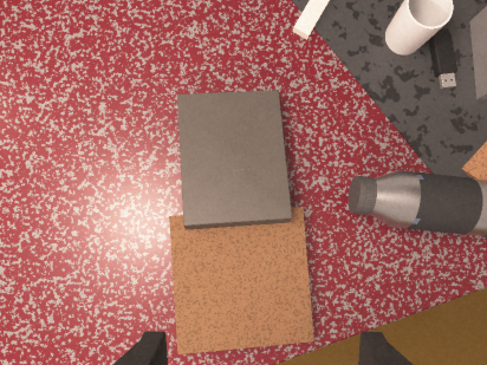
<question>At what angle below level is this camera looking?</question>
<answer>81 degrees</answer>
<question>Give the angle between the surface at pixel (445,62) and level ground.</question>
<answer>2 degrees</answer>
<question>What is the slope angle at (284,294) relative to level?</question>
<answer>0 degrees</answer>
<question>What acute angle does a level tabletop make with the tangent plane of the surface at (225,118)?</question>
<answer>8 degrees</answer>
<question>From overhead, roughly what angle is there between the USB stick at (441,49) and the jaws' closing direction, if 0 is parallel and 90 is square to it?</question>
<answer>82 degrees</answer>
